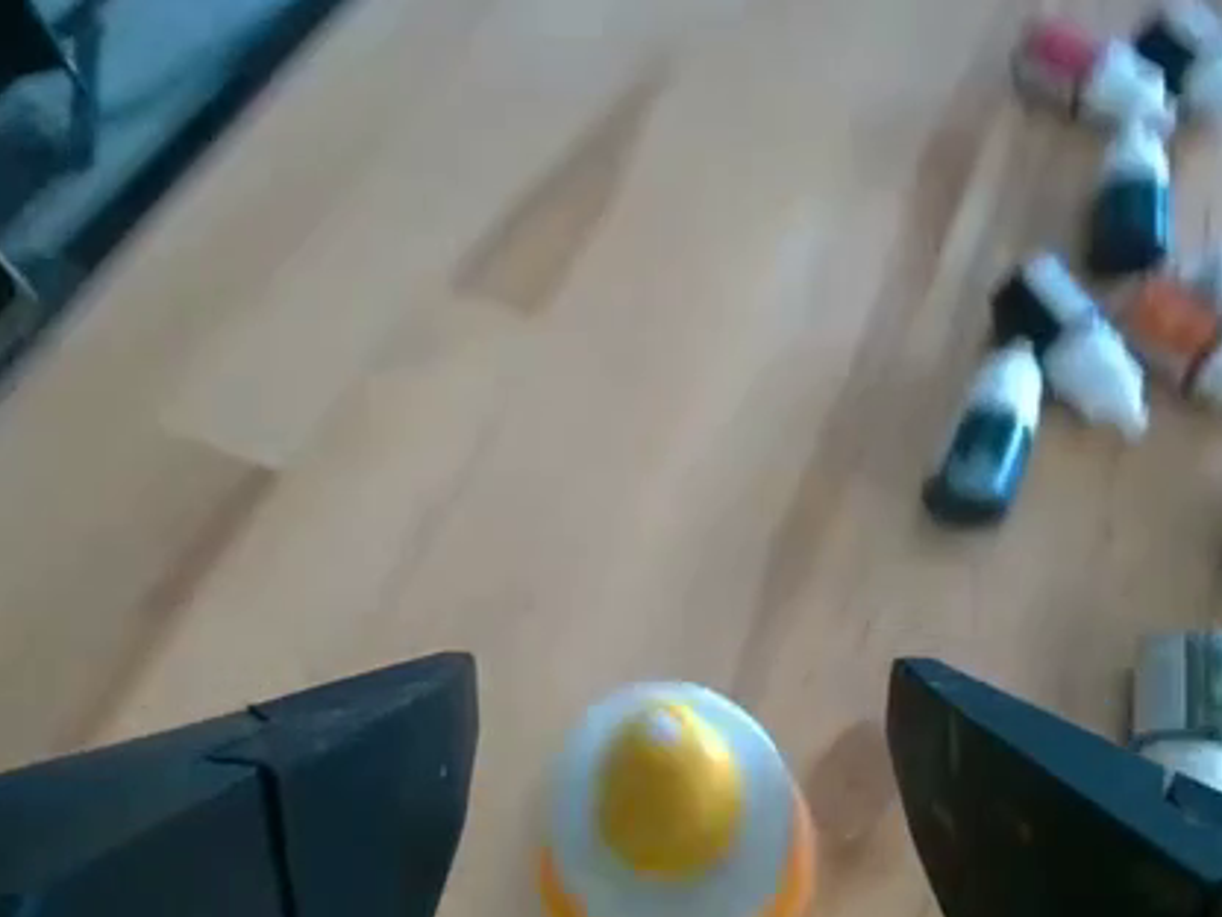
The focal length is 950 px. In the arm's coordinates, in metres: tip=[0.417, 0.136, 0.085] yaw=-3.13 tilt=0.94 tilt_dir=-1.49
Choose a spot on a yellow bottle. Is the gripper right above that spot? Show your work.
Yellow bottle: pixel (668, 812)
Where the gripper would land: (704, 879)
Gap right in the picture ~ -0.003 m
Gap up in the picture ~ -0.015 m (measured parallel to the ground, though from here the point appears above the landing spot)
Picture right, in the arm's axes = (cos(yaw), sin(yaw)) = (cos(-3.13), sin(-3.13)) = (-1.000, -0.012)
Picture up, in the arm's axes = (-sin(yaw), cos(yaw)) = (0.012, -1.000)
Move = gap right * picture right + gap up * picture up = -0.003 * (-1.000, -0.012) + (-0.015) * (0.012, -1.000) = (0.003, 0.015) m
Target = tip + move = (0.417, 0.136) + (0.003, 0.015) = (0.420, 0.151) m
Distance to move = sqrt(0.003**2 + 0.015**2) = 0.015 m
Lined up (within 0.02 m)? 0.015 < 0.02, so yes
